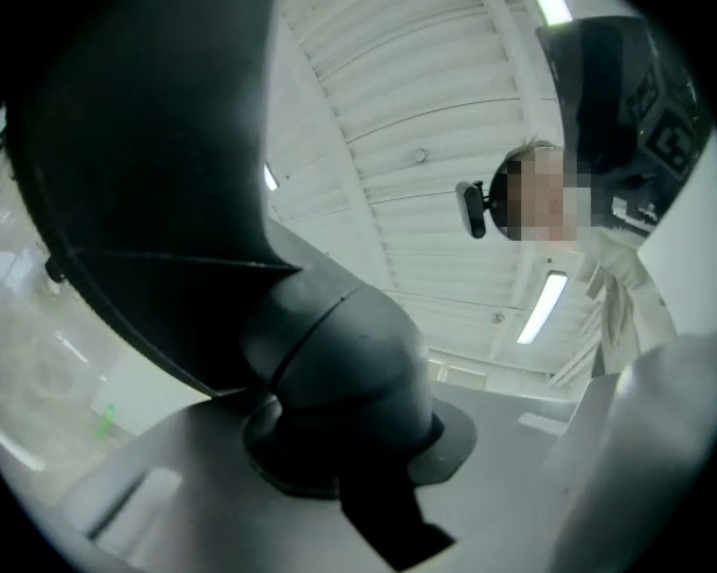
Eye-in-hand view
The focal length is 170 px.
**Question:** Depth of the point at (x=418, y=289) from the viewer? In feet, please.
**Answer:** 8.4

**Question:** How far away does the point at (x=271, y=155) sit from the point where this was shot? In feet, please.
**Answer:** 6.6

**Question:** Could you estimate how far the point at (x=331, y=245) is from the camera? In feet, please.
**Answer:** 9.4

